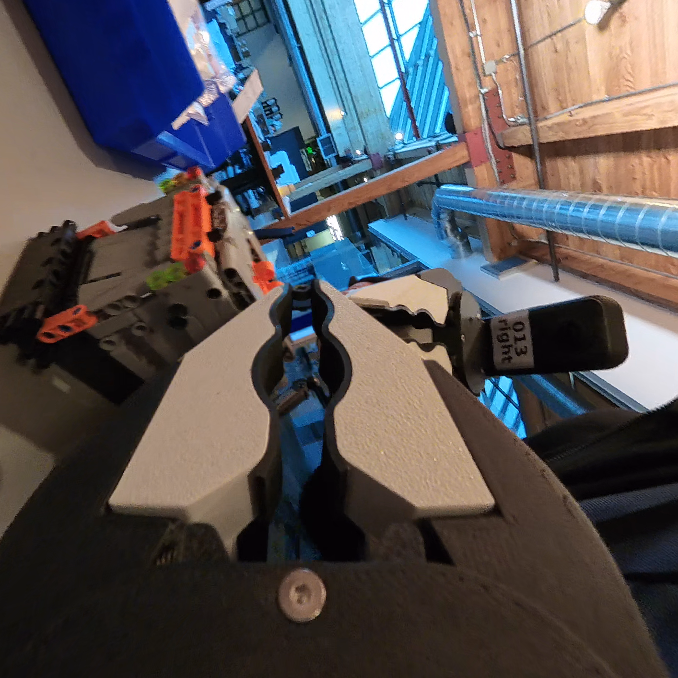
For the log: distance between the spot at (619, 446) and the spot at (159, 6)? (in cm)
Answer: 47.2 cm
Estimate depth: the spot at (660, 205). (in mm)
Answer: 1940 mm
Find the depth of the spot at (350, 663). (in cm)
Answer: 4.5 cm
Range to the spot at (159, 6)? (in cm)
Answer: 25.8 cm
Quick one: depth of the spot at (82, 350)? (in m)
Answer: 0.171 m
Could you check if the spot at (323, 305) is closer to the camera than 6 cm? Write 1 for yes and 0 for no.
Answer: 0
